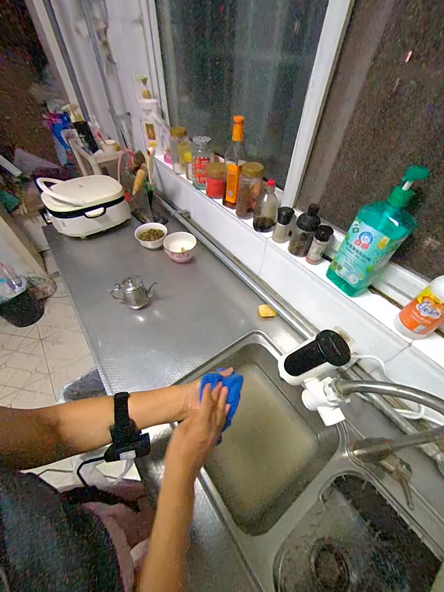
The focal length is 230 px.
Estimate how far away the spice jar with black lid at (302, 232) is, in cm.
62.6
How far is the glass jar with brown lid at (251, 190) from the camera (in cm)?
73.0
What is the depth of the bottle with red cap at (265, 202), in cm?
69.8
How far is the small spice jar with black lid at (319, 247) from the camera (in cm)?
60.4
